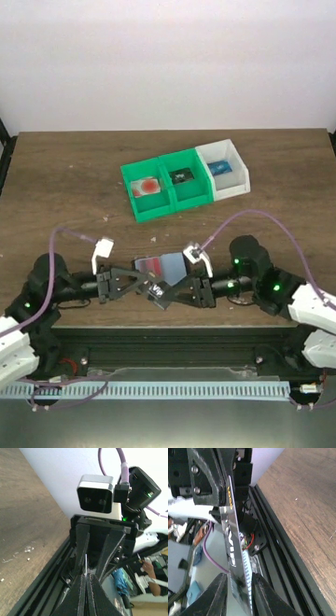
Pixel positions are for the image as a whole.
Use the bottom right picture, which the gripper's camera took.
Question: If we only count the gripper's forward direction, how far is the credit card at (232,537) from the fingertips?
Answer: 0.7 in.

